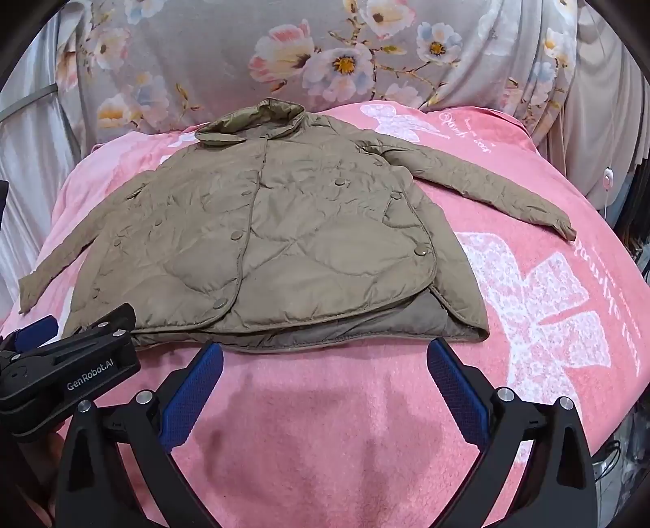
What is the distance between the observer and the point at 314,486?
0.125 meters

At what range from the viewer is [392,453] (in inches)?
5.44

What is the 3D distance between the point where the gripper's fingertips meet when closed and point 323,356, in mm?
70

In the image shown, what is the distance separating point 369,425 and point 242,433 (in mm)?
93

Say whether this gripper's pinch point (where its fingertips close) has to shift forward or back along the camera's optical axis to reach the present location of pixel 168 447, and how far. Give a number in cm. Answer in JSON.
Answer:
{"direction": "back", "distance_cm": 7.9}

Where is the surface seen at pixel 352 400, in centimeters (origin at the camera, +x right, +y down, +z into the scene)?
(1.9, 9.5, 16.8)

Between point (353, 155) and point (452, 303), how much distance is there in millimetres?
290

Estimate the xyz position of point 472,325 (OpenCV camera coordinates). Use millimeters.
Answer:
(124, 45, 185)

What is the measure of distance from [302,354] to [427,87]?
86.2 cm

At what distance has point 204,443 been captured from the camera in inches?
5.61

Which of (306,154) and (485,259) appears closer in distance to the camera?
(485,259)

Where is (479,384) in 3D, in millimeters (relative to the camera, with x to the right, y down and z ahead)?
(54, 40, 71)

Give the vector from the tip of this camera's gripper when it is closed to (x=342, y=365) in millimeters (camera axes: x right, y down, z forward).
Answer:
(12, 36, 57)

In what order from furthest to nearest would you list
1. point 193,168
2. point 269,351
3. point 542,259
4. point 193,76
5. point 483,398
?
1. point 193,76
2. point 193,168
3. point 542,259
4. point 269,351
5. point 483,398

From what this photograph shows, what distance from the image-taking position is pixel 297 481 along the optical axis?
0.416 ft

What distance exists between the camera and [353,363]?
0.187m

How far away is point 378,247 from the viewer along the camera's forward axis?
23.3 cm

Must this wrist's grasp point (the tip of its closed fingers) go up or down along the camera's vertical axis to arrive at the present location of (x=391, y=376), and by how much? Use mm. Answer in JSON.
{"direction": "down", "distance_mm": 44}

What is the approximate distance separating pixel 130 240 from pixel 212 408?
27.3 centimetres

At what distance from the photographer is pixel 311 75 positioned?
549 millimetres

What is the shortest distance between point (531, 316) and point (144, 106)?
1.029m

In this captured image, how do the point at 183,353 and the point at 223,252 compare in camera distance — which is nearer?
the point at 183,353

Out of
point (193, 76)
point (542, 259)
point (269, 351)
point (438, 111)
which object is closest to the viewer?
point (269, 351)

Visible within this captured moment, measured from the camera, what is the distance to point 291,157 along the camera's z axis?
1.350ft

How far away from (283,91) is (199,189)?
0.471 metres

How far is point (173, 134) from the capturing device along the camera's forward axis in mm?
616

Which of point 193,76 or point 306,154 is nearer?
point 306,154
